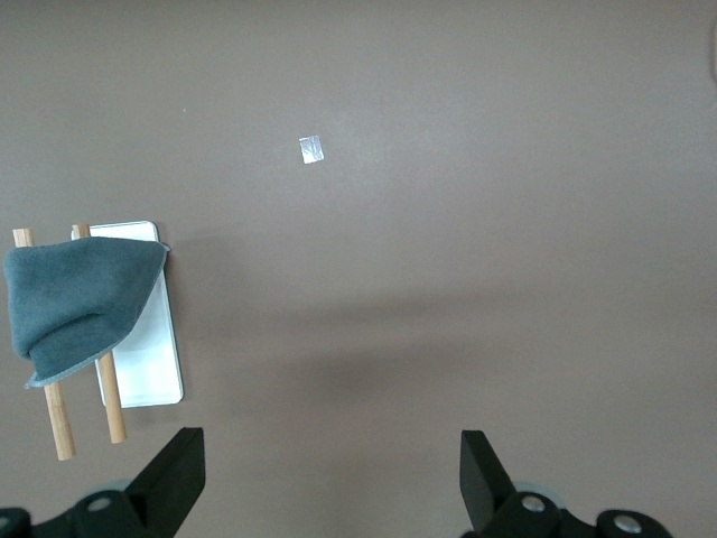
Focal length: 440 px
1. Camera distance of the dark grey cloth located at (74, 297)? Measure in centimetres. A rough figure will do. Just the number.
43
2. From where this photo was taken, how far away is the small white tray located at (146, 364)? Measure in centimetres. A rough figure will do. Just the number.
57
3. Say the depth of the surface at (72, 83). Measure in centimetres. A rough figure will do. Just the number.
53
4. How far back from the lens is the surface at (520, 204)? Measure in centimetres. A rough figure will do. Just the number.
54
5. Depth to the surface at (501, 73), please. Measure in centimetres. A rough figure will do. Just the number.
52
